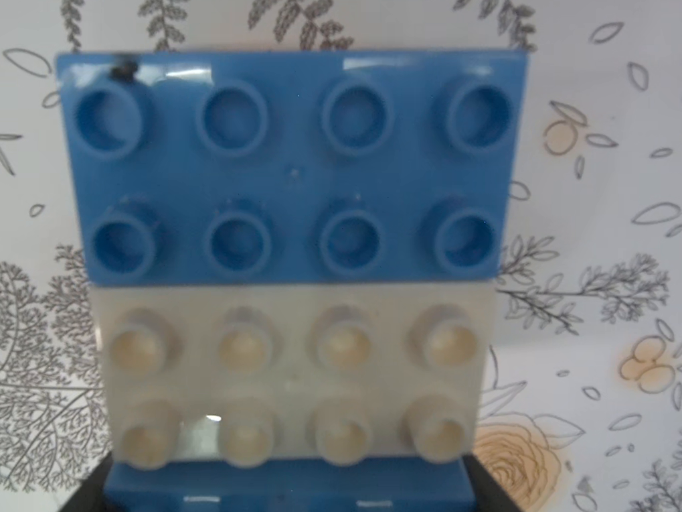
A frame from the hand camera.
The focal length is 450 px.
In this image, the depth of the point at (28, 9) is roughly seventy-nine millimetres.
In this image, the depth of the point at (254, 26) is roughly eighty-eight millimetres.
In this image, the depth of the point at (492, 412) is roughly one hundred thirty-four millimetres.
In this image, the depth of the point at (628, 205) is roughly one hundred sixteen millimetres.
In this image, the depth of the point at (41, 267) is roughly one hundred millimetres.
